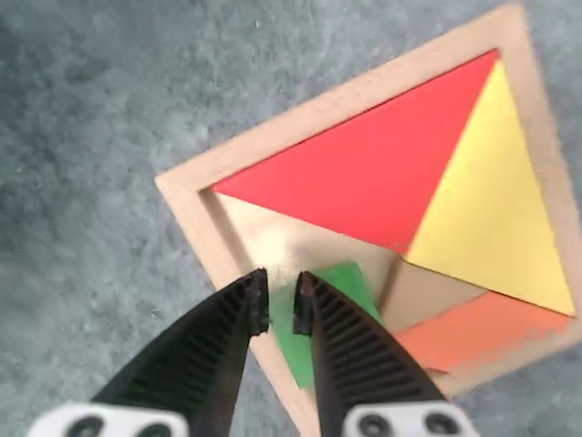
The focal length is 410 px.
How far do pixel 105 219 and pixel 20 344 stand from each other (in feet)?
0.195

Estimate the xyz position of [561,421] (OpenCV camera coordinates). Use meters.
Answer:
(0.116, 0.088, 0.173)

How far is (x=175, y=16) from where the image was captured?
12.8 centimetres

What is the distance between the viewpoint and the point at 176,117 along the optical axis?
135 mm

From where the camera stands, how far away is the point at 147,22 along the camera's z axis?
128 millimetres

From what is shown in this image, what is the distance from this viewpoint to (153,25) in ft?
0.421

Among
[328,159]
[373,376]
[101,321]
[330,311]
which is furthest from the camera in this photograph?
[101,321]

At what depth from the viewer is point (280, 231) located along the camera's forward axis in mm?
145

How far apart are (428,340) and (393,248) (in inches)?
1.52

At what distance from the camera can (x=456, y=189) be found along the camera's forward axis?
0.446 ft

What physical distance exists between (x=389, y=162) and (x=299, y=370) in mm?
82

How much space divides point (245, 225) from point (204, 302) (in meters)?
0.042

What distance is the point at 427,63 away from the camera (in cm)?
12.7

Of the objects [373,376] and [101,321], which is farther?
[101,321]

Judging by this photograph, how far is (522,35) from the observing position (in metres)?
0.126

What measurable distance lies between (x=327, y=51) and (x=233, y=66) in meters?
0.031

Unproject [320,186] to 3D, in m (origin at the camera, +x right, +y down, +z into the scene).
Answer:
(0.011, -0.009, 0.133)

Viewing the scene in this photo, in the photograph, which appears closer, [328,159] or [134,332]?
[328,159]

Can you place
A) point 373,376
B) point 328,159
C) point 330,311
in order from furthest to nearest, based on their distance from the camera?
point 328,159
point 330,311
point 373,376

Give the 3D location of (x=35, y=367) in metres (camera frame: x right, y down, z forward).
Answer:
(-0.094, 0.058, 0.156)

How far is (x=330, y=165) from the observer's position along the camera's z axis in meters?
0.131

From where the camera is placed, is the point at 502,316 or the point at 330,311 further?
the point at 502,316

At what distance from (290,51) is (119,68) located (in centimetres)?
5.4
